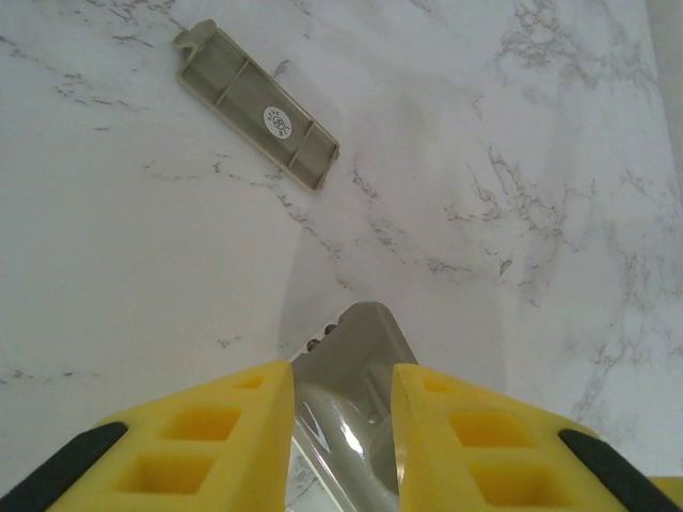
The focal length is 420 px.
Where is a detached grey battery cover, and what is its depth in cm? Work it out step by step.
Location: (219, 74)
Edge pixels: (178, 34), (324, 176)
Size in the image = sqrt((324 - 178)**2 + (176 - 34)**2) = 204 px
Physical size ~ 6.2 cm
Depth = focal length * physical size / size in the image = 420 * 6.2 / 204 = 12.8 cm
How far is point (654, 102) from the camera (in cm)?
46.4
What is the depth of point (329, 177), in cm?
15.1
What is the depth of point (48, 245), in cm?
9.6
